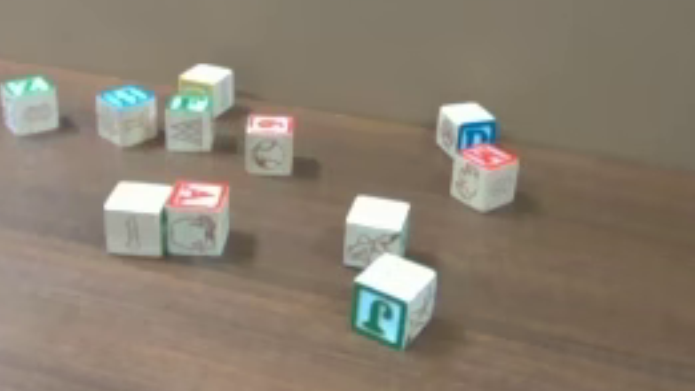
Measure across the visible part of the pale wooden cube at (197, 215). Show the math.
True size ≈ 3.9 cm
Endpoints: (197, 182), (197, 254)
Apparent size = 254 − 182 = 72 px
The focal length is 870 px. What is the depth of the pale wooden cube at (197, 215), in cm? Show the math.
Distance = focal length × true size ÷ apparent size = 870 × 3.9 ÷ 72 = 47.1 cm
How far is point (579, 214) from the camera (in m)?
0.54
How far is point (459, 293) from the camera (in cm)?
45.1
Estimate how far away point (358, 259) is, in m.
0.46
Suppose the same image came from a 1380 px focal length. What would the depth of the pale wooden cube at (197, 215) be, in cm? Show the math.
Distance = focal length × true size ÷ apparent size = 1380 × 3.9 ÷ 72 = 74.8 cm
